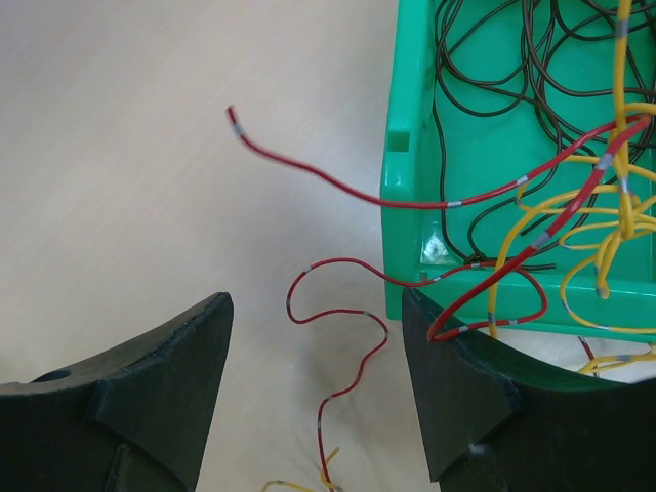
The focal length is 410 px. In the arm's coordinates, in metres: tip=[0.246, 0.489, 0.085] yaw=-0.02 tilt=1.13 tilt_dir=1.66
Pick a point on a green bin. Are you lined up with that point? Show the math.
Green bin: at (408, 195)
Going straight down, the gripper lands at: (346, 313)
Error right in the image: about 0.036 m
Error up in the image: about 0.031 m
Image right, in the arm's axes = (cos(yaw), sin(yaw)) = (cos(-0.02), sin(-0.02)) = (1.000, -0.020)
Image up, in the arm's axes = (-sin(yaw), cos(yaw)) = (0.020, 1.000)
Move = error right * image right + error up * image up = 0.036 * (1.000, -0.020) + 0.031 * (0.020, 1.000) = (0.037, 0.030) m
Target = tip + move = (0.246, 0.489) + (0.037, 0.030) = (0.283, 0.519) m
Length of the move = sqrt(0.037^2 + 0.030^2) = 0.048 m
Lined up (within 0.02 m)? 0.048 >= 0.02, so no
